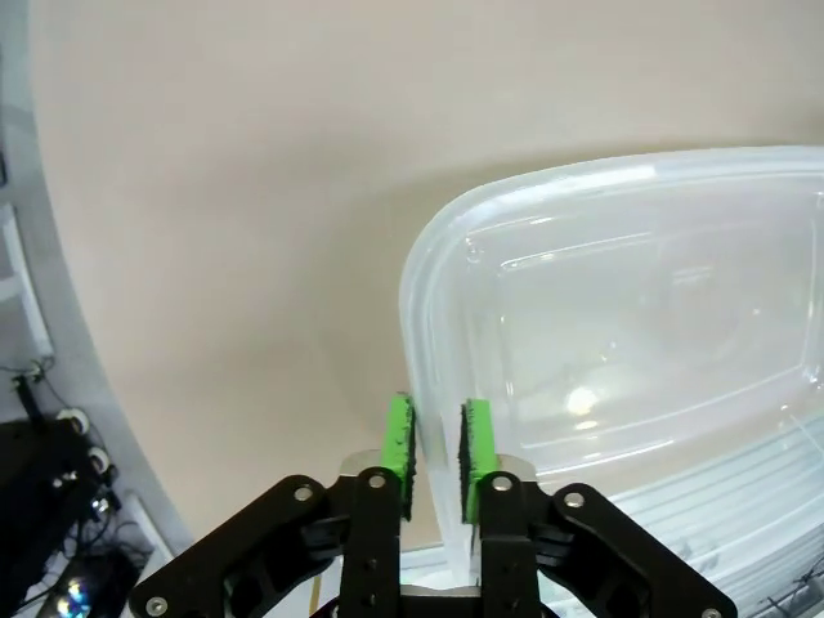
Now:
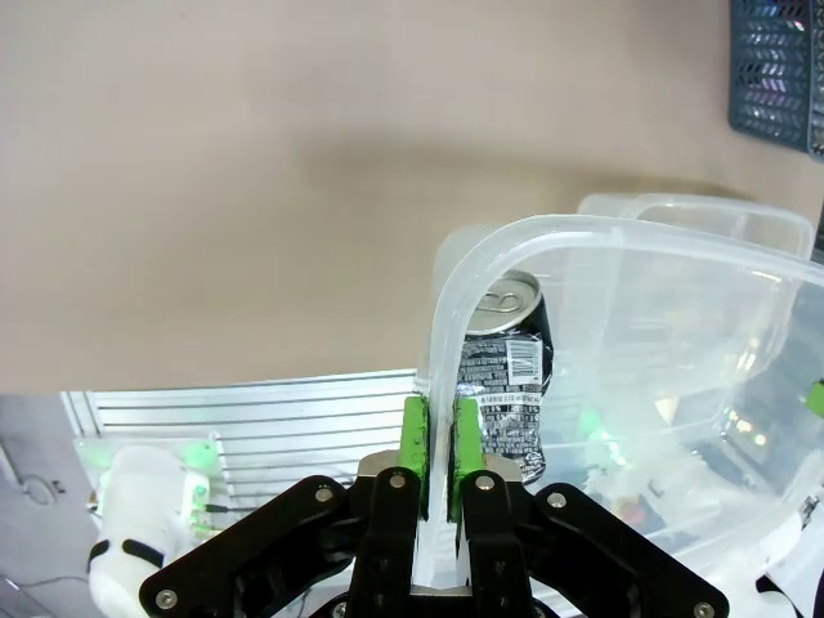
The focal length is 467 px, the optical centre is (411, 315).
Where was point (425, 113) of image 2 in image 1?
out of view
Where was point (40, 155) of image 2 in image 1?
[372, 153]
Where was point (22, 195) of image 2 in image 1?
[334, 231]
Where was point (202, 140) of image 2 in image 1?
[671, 123]
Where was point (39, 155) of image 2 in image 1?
[369, 153]
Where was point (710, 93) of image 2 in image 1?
out of view
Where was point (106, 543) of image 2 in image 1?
out of view
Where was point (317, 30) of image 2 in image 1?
out of view
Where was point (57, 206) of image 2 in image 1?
[420, 245]
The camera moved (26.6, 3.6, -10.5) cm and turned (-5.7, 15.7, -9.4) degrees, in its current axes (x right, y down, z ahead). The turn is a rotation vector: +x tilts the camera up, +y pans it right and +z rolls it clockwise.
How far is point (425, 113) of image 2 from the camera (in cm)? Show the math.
Same point in image 1: out of view, so can't triangulate
Depth by eye ≈ 36.7 cm
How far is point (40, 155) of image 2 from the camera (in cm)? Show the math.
Same point in image 1: (372, 153)
Lens distortion: too large to triangulate
Depth by eye ≈ 29.8 cm
